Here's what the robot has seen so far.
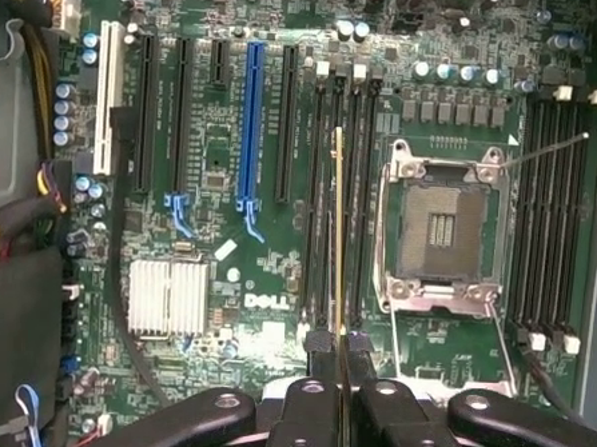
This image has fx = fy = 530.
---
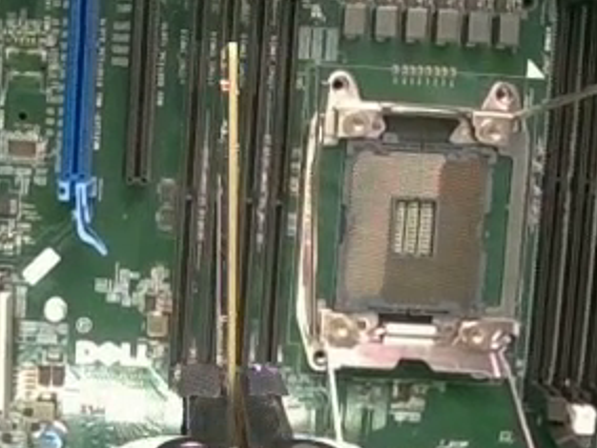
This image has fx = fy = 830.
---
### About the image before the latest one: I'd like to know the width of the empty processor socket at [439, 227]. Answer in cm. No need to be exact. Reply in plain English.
The real width of the empty processor socket at [439, 227] is roughly 8 cm.

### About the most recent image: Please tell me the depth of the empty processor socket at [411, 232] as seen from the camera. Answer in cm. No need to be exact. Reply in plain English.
The camera is separated from the empty processor socket at [411, 232] by 29 cm.

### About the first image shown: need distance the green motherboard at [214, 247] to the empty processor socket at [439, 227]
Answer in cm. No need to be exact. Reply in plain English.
Between the green motherboard at [214, 247] and the empty processor socket at [439, 227], the distance is 13 cm.

